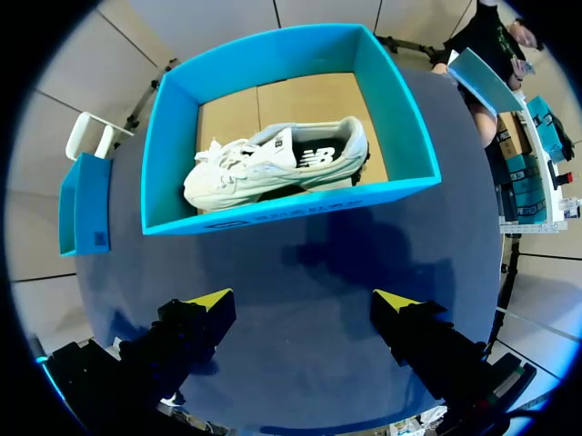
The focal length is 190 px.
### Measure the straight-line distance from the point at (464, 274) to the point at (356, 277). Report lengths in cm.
roughly 25.0 cm

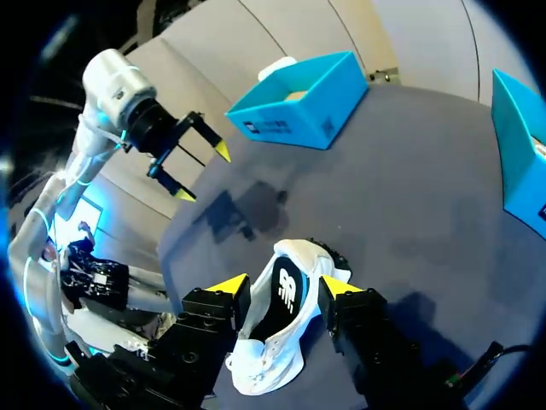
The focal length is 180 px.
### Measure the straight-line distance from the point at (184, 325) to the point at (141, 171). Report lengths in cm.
roughly 175.8 cm

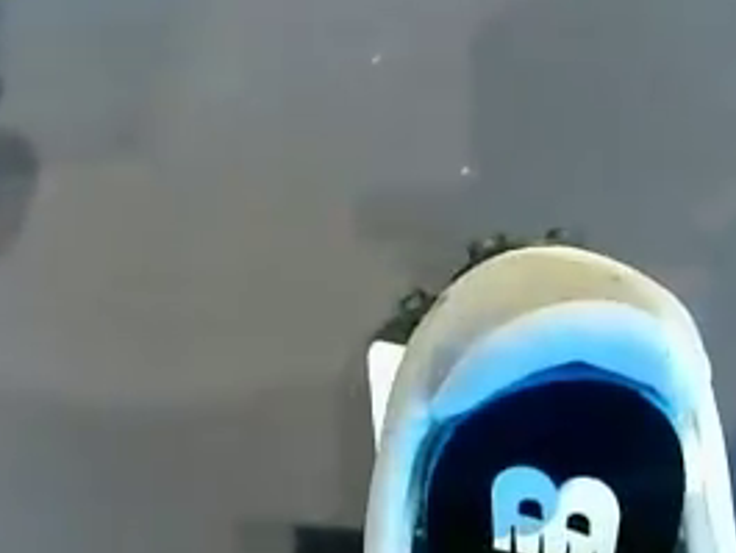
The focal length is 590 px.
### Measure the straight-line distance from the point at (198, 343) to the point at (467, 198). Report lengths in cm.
roughly 11.4 cm

